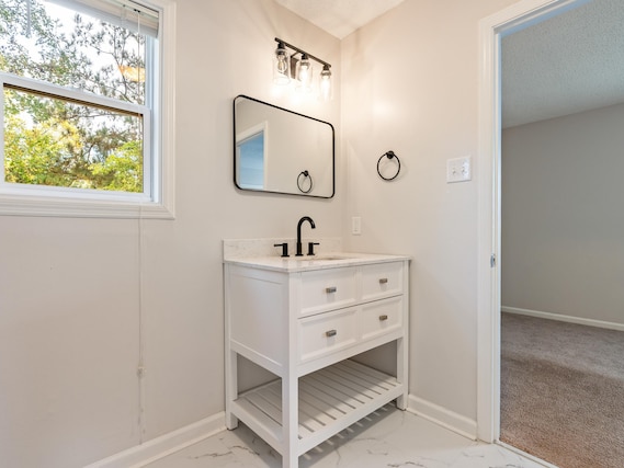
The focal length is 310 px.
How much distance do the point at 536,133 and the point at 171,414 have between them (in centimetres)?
466

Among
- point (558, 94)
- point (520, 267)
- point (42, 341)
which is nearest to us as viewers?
point (42, 341)

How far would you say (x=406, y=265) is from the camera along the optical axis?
72.1 inches

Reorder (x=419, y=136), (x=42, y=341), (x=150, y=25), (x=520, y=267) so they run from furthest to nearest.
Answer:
(x=520, y=267), (x=419, y=136), (x=150, y=25), (x=42, y=341)

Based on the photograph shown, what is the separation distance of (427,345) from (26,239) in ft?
6.36

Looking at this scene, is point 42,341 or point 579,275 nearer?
point 42,341

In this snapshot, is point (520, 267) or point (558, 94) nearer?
point (558, 94)

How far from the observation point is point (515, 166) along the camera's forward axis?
13.2ft

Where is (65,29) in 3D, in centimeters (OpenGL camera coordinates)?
(-104, 87, -129)

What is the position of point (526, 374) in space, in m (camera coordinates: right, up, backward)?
(1.56, -1.02, -2.31)

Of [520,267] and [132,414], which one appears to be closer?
[132,414]

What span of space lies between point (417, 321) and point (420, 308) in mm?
82

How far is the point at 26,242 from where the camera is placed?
1145 millimetres

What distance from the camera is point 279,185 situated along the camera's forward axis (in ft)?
6.20

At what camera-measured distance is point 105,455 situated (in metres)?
1.30

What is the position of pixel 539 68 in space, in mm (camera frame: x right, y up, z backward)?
(1904, 1391, -2667)

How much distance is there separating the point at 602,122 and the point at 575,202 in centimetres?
88

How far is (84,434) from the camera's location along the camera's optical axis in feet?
4.14

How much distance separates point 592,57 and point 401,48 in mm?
1737

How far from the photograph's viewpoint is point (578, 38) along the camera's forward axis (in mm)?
2231

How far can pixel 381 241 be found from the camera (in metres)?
2.02

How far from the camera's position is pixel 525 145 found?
3945mm

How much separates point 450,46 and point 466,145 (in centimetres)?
55
